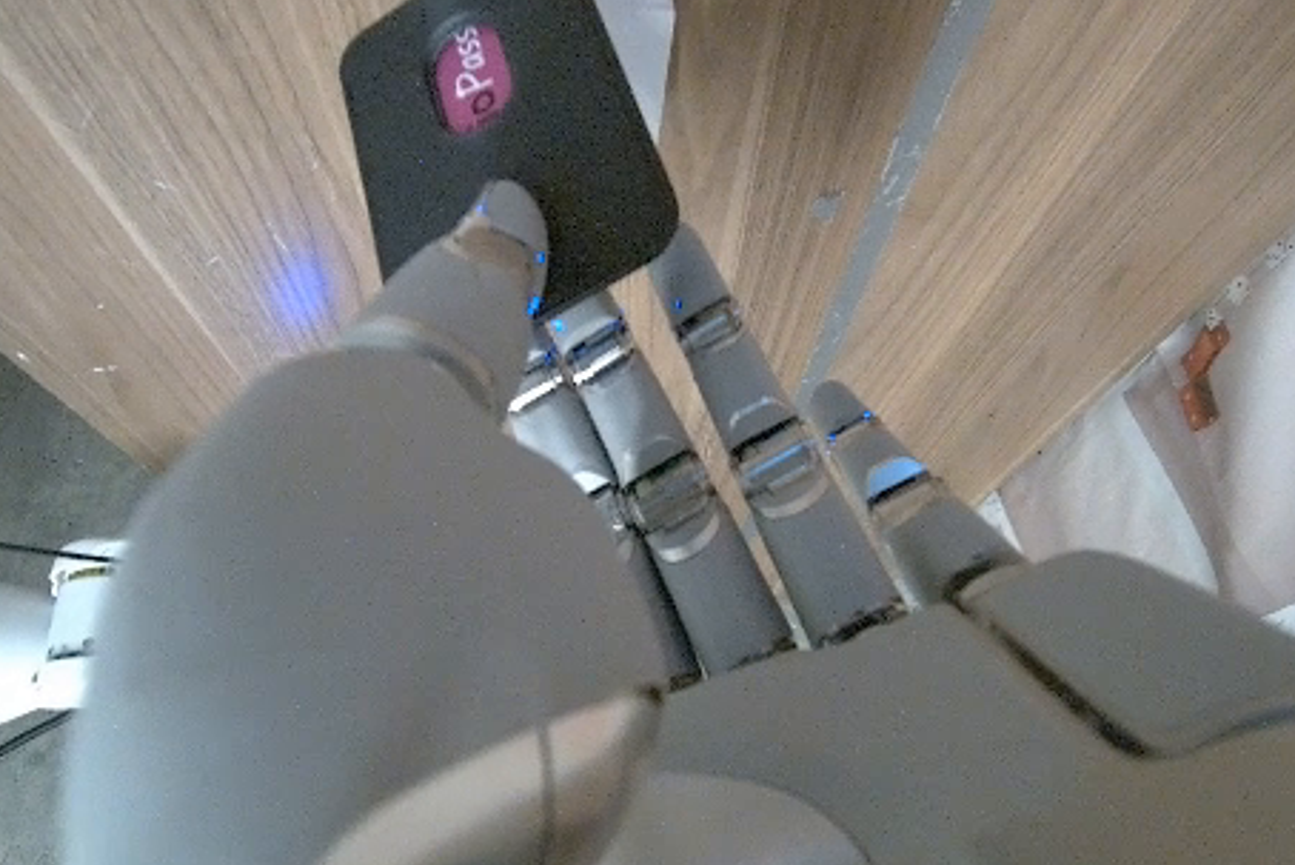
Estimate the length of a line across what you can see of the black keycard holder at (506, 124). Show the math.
Real span: about 6.1 cm
Edges: (366, 198), (629, 88)
Span in pixels = sqrt((629 - 366)^2 + (198 - 88)^2) = 285 px
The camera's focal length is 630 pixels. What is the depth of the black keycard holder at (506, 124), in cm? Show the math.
Distance = focal length * real span / span in pixels = 630 * 6.1 / 285 = 13.5 cm
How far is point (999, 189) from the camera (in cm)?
32.5
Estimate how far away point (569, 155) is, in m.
0.125
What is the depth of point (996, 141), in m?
0.301
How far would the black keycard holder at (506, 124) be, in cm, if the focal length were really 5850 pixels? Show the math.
Distance = focal length * real span / span in pixels = 5850 * 6.1 / 285 = 125.2 cm
